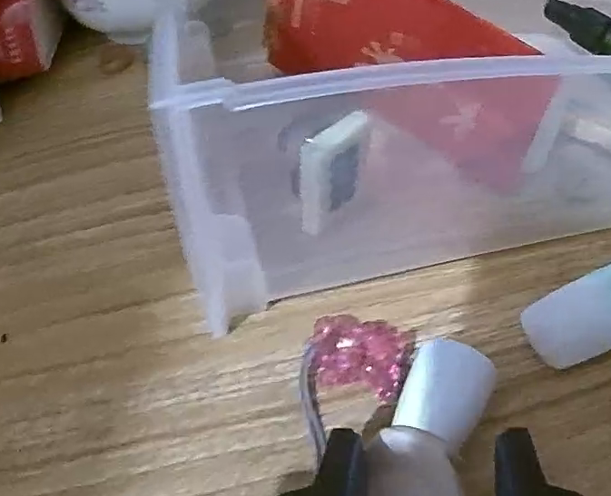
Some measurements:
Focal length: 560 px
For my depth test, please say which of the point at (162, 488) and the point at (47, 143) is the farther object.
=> the point at (47, 143)
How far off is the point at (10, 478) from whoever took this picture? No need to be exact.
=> around 13cm
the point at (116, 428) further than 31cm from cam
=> nope
